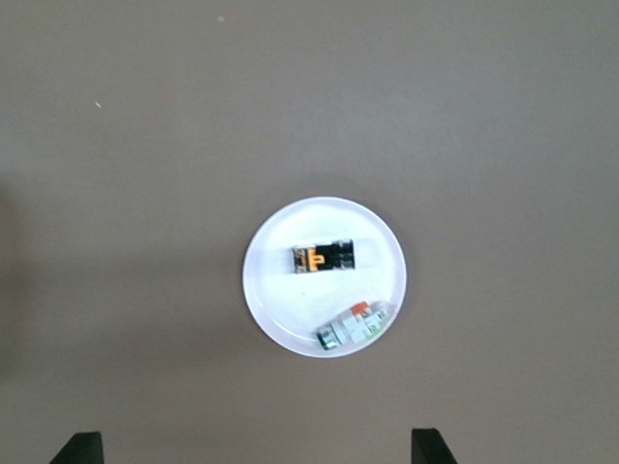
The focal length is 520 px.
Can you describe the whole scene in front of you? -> I'm looking down at a plain grey-brown surface with a round white plate on it. Two small items lie on the plate: one black with an orange part, and one whitish with orange and green parts. Two dark tips, probably from my gripper, show at the bottom edge.
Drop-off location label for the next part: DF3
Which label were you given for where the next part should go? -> The next part should go to the location labelled DF3.
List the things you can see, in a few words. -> White plate, black-and-orange item, whitish item with orange and green parts, dark gripper tips
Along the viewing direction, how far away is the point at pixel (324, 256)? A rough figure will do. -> Maybe 572 mm.
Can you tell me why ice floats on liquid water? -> Ice floats because water expands as it freezes, making ice less dense than liquid water.
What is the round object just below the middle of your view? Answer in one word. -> Plate
